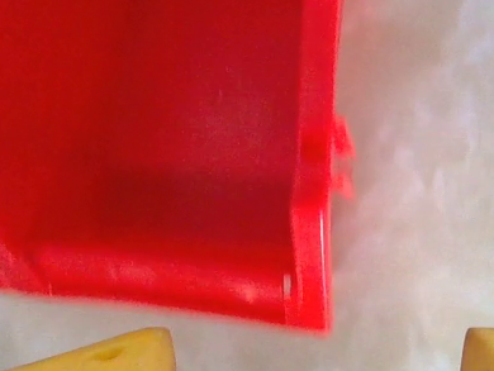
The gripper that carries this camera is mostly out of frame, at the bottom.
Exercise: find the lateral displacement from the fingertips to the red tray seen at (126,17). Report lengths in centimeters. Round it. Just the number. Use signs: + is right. -9
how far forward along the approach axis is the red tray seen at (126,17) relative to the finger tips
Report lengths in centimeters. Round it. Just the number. 17
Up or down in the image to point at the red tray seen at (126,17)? up
